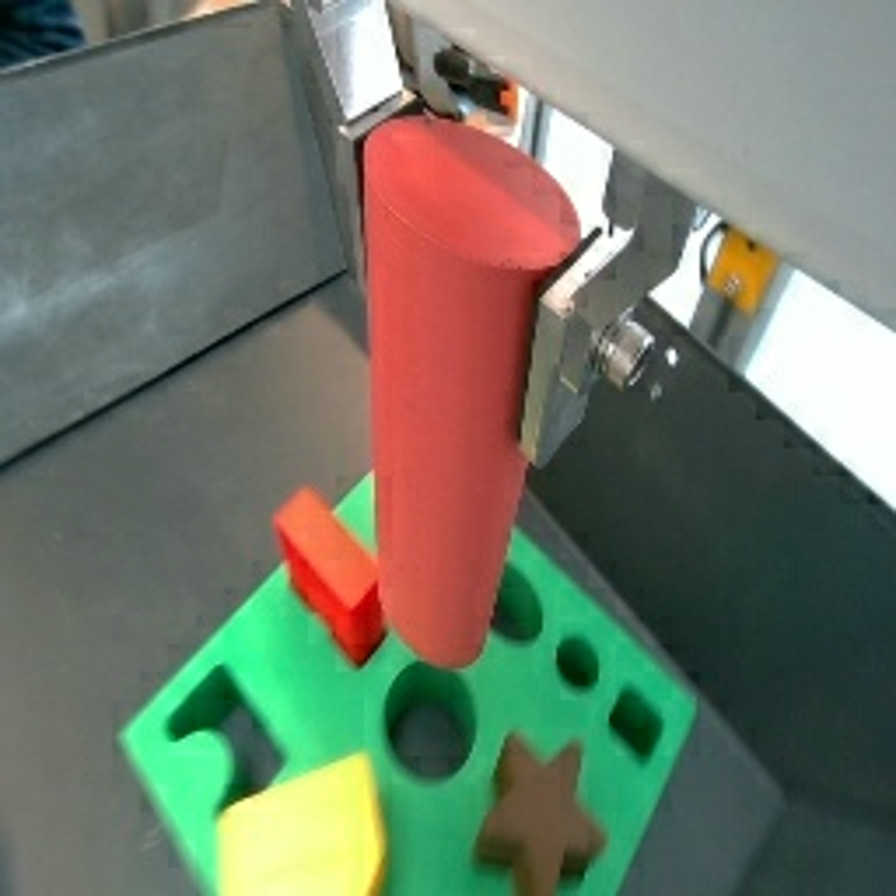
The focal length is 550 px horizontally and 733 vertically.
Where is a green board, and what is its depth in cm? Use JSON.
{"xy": [547, 687], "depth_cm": 31.5}
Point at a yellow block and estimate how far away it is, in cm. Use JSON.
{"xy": [323, 831], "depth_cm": 22.9}
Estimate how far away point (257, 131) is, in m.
0.522
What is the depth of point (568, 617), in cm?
33.7
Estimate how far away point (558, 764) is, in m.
0.247
